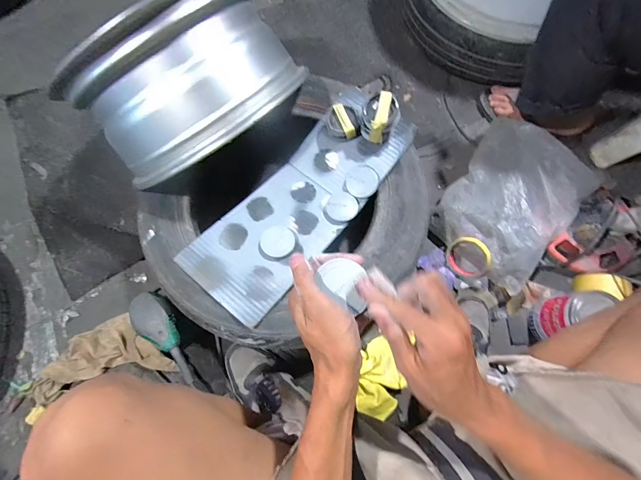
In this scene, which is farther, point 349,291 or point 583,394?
point 583,394

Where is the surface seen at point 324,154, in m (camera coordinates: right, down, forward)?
(0.007, -0.166, 0.643)

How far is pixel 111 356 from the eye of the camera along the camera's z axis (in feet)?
2.178

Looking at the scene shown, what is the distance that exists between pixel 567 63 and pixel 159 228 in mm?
751

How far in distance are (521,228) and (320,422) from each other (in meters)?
0.586

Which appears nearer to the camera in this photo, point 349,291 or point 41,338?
point 349,291

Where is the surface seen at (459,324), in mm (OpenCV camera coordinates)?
(122, 74, 292)

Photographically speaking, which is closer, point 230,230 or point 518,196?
point 230,230

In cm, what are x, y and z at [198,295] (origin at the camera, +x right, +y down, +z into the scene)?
(-20.2, 9.1, 54.7)

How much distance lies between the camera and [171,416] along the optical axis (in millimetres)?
277

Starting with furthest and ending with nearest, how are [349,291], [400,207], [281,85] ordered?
[400,207], [281,85], [349,291]

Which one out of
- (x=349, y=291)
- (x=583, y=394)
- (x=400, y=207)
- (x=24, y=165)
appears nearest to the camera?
(x=349, y=291)

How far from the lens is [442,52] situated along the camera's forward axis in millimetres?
817

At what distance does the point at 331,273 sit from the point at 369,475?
20.9cm

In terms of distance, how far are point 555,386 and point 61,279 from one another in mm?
923

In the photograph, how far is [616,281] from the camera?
24.88 inches

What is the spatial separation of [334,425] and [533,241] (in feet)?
1.880

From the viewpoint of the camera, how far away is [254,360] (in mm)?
642

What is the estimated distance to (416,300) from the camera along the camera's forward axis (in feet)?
0.976

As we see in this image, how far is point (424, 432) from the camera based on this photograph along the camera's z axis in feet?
1.309

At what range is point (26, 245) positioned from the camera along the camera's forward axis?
751 mm

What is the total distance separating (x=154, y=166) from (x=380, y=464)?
532 millimetres

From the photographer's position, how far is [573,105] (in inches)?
25.22
